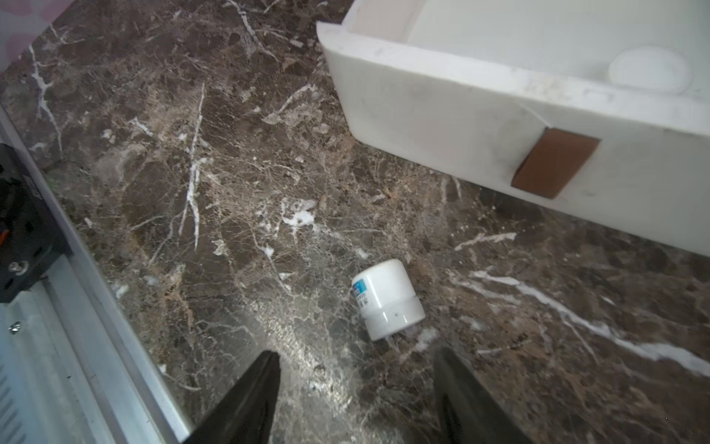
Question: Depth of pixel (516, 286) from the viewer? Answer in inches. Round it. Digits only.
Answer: 6

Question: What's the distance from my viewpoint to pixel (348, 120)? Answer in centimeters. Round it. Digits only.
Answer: 19

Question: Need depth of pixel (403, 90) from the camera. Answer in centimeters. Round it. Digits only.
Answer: 13

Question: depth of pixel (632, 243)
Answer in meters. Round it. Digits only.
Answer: 0.14

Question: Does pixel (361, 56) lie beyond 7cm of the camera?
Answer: Yep.

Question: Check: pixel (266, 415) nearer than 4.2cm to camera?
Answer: Nope.

